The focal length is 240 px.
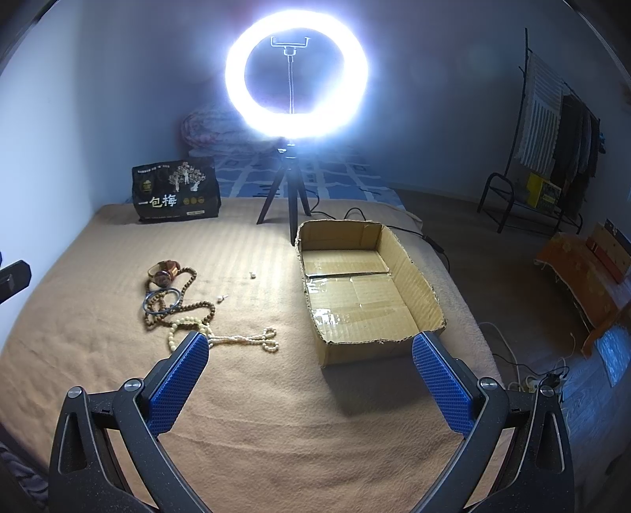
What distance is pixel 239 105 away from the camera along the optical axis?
0.379m

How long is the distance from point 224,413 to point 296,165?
44.1 cm

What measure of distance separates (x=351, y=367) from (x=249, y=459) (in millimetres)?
168

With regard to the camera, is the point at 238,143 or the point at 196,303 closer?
the point at 196,303

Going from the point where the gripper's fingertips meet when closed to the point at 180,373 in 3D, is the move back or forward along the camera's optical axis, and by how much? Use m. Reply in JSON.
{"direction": "back", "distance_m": 0.052}

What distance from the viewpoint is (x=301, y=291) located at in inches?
15.26

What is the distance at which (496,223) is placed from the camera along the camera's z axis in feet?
4.777

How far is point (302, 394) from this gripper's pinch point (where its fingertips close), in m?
0.171

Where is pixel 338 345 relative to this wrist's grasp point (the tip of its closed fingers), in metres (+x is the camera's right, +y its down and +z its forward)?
(0.028, 0.049, 0.110)

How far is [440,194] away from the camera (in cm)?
173.5

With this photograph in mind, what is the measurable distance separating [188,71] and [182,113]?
266 millimetres

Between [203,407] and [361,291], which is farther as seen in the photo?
[361,291]

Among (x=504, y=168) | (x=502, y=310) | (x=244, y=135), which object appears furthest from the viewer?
(x=504, y=168)

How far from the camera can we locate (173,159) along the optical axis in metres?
1.016

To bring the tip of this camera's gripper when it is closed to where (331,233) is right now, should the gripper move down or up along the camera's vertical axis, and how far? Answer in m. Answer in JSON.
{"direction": "up", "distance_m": 0.092}

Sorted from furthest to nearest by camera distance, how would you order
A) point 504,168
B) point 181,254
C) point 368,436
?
point 504,168 > point 181,254 > point 368,436

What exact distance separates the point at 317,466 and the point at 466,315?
13.54 inches

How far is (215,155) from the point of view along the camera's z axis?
1.093 meters

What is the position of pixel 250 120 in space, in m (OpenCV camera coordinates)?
(-0.114, -0.271, 0.398)

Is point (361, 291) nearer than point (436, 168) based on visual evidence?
Yes

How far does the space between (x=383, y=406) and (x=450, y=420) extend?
21.5 centimetres

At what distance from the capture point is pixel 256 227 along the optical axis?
536mm

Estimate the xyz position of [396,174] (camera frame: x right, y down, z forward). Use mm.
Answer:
(655, -672, 1682)

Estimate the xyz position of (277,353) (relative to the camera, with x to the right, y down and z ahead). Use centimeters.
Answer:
(-4.2, 11.7, 29.5)

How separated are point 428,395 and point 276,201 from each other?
572 millimetres

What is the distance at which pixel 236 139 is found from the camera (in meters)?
1.065

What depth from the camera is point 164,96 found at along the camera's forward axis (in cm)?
77.7
